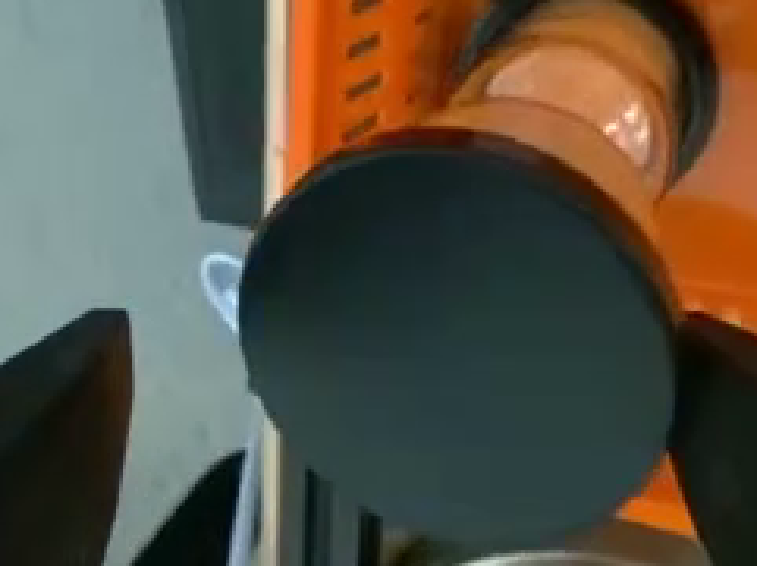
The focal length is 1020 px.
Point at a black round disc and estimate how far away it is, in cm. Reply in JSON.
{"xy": [453, 281], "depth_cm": 8.8}
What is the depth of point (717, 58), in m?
0.170
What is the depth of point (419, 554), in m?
0.215
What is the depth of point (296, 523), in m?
0.215
